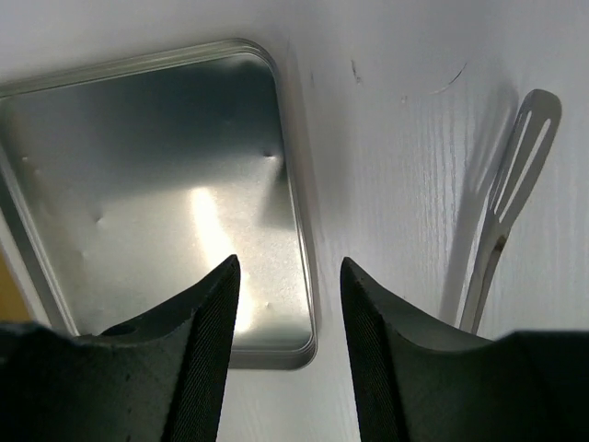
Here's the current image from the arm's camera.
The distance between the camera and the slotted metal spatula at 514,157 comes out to 0.170m.
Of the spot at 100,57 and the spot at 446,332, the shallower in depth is the spot at 446,332.
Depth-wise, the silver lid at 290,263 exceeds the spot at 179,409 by 0.138m.
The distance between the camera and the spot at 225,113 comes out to 0.188m.
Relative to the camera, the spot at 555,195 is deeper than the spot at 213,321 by 0.074m.
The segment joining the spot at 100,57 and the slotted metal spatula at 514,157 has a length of 0.217m.
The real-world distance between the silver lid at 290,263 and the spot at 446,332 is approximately 0.140m.
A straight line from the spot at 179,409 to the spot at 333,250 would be 0.140m long.
